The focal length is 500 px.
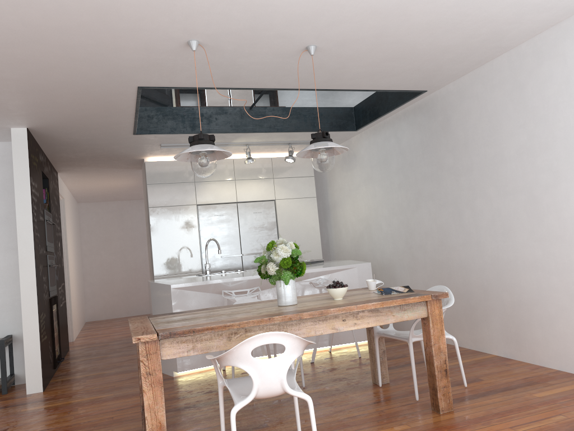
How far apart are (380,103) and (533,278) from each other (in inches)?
104

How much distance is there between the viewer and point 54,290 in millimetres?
5765

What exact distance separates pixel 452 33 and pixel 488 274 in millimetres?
2092

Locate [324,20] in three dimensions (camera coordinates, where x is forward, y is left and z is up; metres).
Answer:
(3.13, -0.23, 1.23)

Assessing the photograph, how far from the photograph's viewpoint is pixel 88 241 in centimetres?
1058

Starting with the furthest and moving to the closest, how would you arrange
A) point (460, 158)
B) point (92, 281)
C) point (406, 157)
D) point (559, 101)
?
point (92, 281), point (406, 157), point (460, 158), point (559, 101)

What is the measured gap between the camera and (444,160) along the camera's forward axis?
4850 millimetres

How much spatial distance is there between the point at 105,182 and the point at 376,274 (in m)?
4.83

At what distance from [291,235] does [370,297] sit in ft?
12.9

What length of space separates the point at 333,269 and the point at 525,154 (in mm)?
2194

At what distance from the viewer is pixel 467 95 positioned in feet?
14.7

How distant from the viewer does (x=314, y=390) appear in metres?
3.83

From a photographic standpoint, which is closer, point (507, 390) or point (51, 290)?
point (507, 390)

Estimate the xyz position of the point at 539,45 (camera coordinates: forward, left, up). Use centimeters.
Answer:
(370, -188, 127)

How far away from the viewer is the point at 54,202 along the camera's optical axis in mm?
6503

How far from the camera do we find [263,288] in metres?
5.06

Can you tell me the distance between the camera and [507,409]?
3.03 meters

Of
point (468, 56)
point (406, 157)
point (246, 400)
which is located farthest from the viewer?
point (406, 157)

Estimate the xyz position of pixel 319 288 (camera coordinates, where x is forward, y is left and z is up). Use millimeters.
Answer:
(5210, -344, -767)

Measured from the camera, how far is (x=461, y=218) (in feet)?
15.3

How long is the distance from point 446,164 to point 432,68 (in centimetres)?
101

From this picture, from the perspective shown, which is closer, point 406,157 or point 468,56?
point 468,56

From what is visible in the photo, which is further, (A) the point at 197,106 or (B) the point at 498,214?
(A) the point at 197,106
